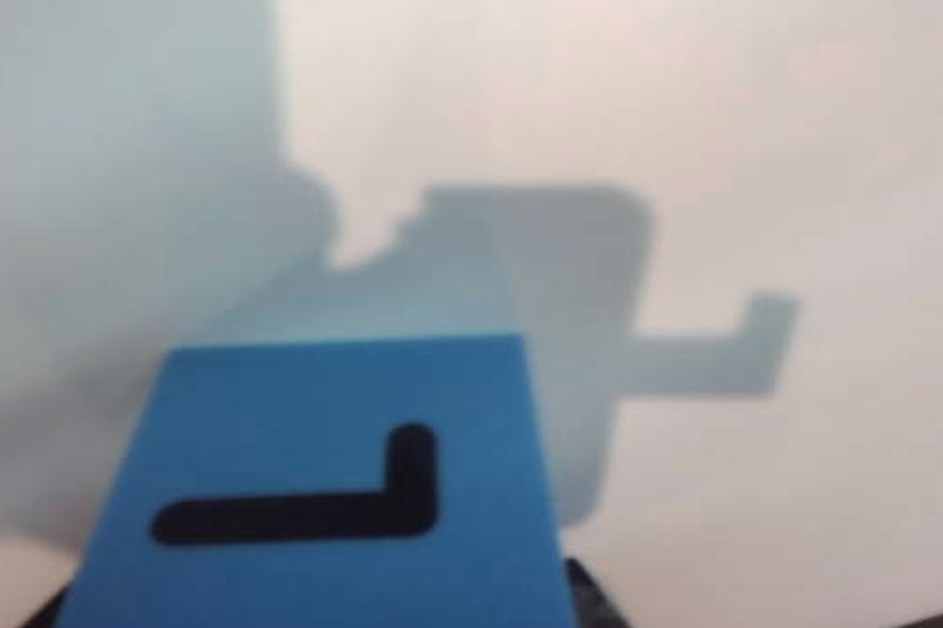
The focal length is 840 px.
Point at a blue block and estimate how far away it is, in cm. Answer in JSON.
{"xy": [427, 588], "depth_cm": 8.3}
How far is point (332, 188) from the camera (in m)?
0.108
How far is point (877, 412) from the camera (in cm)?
12.9
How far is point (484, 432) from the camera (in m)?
0.103
